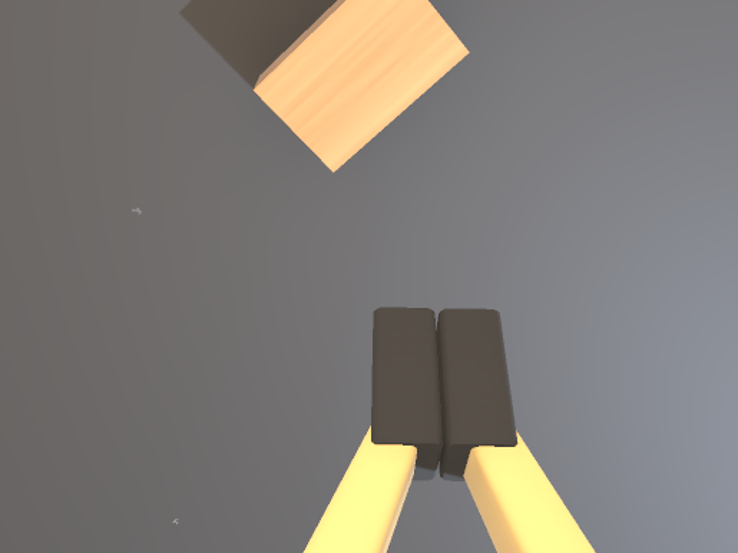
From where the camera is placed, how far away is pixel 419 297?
23.7 centimetres

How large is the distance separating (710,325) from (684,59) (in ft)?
0.339

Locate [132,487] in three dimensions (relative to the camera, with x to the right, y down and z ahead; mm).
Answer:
(-95, 85, 271)

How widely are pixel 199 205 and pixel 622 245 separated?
5.74 inches

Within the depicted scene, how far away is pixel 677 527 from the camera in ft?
0.986

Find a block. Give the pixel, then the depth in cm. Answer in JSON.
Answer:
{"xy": [360, 63], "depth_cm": 17.7}

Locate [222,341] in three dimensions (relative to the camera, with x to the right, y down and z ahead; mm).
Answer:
(-53, 23, 241)

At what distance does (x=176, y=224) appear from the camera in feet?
0.718

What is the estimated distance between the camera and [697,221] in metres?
0.229

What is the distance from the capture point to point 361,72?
0.585 feet

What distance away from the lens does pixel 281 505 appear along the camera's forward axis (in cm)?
28.0

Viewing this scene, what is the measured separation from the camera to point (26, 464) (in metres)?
0.262

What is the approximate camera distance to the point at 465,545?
297 mm

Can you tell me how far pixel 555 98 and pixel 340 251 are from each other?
3.38 inches

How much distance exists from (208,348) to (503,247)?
4.40 inches
